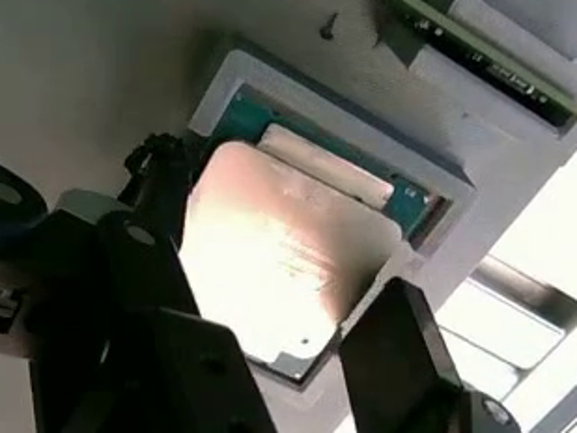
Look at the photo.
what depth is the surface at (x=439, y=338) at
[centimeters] 14.1
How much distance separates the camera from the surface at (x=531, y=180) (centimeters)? 16.5
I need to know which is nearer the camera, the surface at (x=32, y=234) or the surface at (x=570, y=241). surface at (x=32, y=234)
